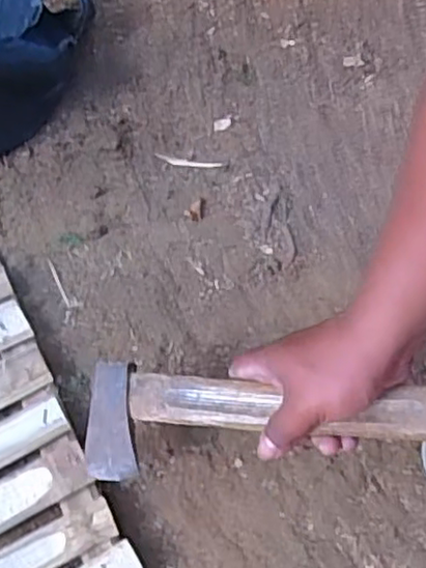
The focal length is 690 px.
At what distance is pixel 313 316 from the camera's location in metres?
0.655

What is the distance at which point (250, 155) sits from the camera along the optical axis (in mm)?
748

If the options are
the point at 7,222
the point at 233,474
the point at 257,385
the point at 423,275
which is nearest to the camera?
the point at 423,275

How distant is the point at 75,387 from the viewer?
621 millimetres

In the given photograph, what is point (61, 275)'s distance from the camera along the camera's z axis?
68.4 centimetres

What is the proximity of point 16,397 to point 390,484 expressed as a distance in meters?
0.322

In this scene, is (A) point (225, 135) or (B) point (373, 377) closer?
(B) point (373, 377)

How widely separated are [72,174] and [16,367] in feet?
0.777

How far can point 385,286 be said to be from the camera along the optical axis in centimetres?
43.3

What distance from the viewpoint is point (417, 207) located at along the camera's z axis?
1.322 feet

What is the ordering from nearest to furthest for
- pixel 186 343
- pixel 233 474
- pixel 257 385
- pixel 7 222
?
1. pixel 257 385
2. pixel 233 474
3. pixel 186 343
4. pixel 7 222

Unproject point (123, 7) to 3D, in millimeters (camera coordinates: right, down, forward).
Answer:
(-116, -360, 871)

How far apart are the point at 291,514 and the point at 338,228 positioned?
287 mm

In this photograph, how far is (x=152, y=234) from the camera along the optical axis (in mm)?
701

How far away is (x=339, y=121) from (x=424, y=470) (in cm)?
38.9

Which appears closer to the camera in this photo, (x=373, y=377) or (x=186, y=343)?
(x=373, y=377)

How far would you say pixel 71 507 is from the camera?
0.555 meters

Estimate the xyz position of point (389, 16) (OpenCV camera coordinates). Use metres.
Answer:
(0.223, -0.340, 0.861)

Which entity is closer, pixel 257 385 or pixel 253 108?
pixel 257 385

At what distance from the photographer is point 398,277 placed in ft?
1.393

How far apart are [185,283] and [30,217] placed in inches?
7.33

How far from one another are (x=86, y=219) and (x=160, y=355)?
0.176 metres

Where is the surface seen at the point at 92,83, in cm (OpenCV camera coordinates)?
(-14.4, -24.0, 80.4)
